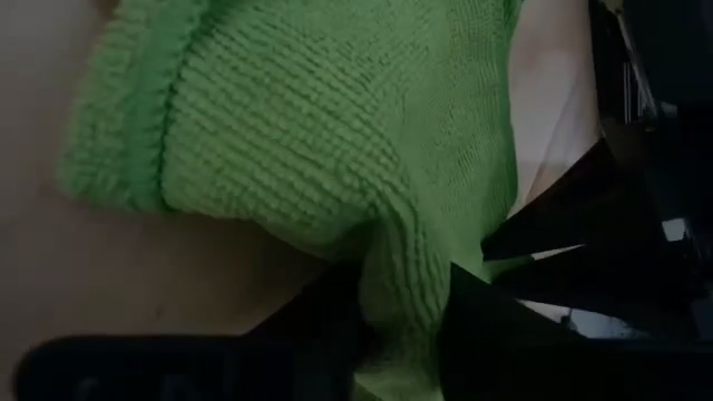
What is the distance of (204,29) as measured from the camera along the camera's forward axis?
0.078m

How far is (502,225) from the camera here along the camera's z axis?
0.181m

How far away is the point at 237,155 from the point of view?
8.0 cm

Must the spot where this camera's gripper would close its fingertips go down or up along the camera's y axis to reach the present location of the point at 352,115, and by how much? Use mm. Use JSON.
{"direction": "up", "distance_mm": 40}

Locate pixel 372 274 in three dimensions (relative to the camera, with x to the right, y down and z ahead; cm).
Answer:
(0.3, 1.6, 8.2)

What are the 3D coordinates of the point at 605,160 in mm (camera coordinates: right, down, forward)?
(108, -19, 157)

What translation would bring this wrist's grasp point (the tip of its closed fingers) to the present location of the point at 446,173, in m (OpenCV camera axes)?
(0.028, -0.032, 0.047)

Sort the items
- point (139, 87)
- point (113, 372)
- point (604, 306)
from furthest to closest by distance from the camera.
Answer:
1. point (604, 306)
2. point (139, 87)
3. point (113, 372)

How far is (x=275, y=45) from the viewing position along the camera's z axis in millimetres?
83

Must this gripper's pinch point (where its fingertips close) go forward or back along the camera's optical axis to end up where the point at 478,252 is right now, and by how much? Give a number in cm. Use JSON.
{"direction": "forward", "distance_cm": 6.2}

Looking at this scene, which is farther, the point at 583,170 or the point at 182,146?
the point at 583,170

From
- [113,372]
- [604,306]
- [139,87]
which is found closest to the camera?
[113,372]

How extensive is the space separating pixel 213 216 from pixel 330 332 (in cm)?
4.2

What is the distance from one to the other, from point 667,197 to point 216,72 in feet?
0.480

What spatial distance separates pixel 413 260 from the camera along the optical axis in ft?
0.258

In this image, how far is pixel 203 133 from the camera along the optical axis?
7.9cm

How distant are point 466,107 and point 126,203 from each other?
0.477ft

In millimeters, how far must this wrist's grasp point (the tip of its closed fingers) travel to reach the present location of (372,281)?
29

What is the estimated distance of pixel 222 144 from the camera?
0.080 m

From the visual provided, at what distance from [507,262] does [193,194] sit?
14.6cm

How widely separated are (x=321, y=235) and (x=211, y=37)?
5.1 centimetres

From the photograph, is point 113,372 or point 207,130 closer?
point 113,372

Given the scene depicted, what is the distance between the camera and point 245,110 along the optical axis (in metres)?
0.080

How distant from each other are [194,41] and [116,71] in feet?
0.055

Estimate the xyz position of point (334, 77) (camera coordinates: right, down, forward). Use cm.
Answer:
(-0.6, -3.1, 8.9)

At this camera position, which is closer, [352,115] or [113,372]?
[113,372]

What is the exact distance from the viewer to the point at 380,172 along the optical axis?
0.082 metres
